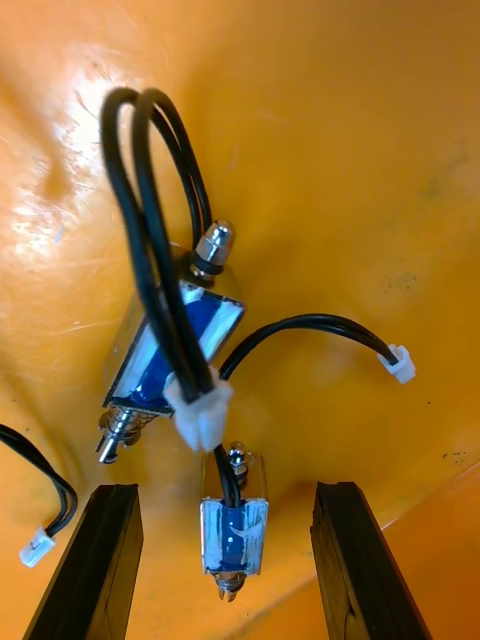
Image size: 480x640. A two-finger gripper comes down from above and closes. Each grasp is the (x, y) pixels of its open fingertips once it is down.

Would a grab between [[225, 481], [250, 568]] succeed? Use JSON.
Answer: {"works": false, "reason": "finger_hits_object"}

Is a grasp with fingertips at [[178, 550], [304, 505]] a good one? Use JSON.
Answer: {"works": true}

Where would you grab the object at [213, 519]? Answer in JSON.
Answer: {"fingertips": [[158, 505], [301, 502]]}

